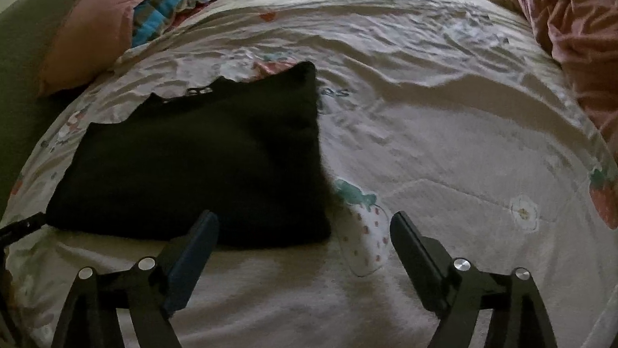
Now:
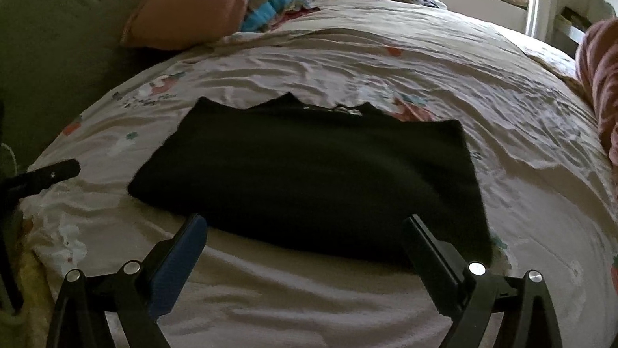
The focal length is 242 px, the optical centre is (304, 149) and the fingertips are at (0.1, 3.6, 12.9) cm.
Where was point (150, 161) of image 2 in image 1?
[55, 192]
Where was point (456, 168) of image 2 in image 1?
[285, 114]
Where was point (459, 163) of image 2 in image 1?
[291, 106]
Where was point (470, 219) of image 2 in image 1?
[308, 173]
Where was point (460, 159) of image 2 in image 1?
[295, 102]
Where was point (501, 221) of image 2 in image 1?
[369, 164]
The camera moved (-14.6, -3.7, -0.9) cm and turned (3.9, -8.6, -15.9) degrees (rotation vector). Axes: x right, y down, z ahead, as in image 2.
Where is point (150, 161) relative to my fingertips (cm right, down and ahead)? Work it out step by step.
Match in image 1: (55, 192)
Lens distortion: too large to triangulate
Depth by eye ~ 28.2 cm
Right of the camera ~ -21.0 cm
Down from the camera ~ 1.7 cm
From the fingertips = (right, down, depth) - fingertips = (-21.0, 1.7, 28.2) - (0.1, 3.6, 12.9) = (-21.1, -1.9, 15.3) cm
Would the fingertips close on that exact spot? no
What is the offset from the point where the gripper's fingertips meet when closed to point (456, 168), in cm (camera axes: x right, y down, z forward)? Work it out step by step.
Match in image 1: (285, 114)
Lens distortion: too large to triangulate
Depth by eye ~ 24.4 cm
Right of the camera ~ 17.8 cm
Down from the camera ~ 2.3 cm
From the fingertips = (right, down, depth) - fingertips = (17.8, 2.3, 24.4) - (0.1, 3.6, 12.9) = (17.7, -1.3, 11.5) cm
Would the fingertips close on that exact spot? no
